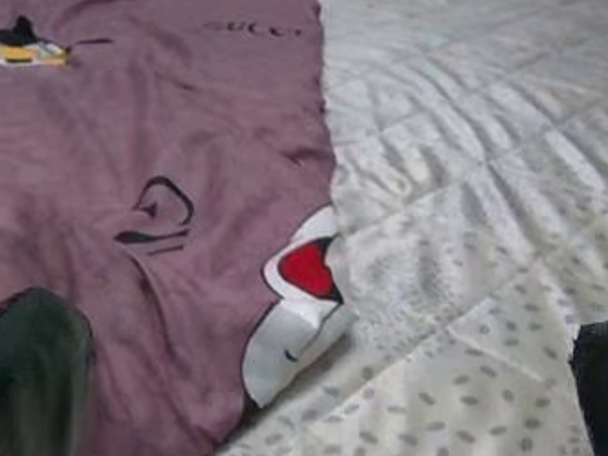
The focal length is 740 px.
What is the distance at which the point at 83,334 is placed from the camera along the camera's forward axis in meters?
0.100

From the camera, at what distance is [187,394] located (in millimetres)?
297

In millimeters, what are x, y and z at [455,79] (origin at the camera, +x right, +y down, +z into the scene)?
(142, -139, 730)

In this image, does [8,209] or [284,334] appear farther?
[284,334]

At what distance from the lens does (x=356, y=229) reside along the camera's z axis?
1.570 feet

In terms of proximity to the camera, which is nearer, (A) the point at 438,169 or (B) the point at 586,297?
(B) the point at 586,297

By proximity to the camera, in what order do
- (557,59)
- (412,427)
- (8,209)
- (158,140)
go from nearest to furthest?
(8,209)
(412,427)
(158,140)
(557,59)

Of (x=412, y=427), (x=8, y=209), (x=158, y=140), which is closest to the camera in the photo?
(x=8, y=209)

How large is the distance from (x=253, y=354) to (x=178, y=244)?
102mm

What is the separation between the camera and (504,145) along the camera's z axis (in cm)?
60.1

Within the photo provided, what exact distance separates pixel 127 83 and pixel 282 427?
40.2 centimetres

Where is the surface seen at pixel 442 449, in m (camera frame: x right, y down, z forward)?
(0.059, 0.094, 0.312)

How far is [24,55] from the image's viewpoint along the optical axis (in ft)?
2.302

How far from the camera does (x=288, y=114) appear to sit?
58.4 centimetres

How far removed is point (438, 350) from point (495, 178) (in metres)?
0.213

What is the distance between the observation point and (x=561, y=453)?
314 millimetres

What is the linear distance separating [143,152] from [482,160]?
0.252 meters

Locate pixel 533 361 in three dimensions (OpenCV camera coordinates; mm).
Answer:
(113, 66, 367)

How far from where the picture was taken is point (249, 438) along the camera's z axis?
0.311 meters

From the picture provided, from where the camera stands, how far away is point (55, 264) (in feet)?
0.907

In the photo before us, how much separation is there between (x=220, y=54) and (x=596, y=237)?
385mm

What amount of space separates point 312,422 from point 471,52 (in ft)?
1.893

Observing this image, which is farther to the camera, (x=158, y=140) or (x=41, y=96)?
(x=41, y=96)
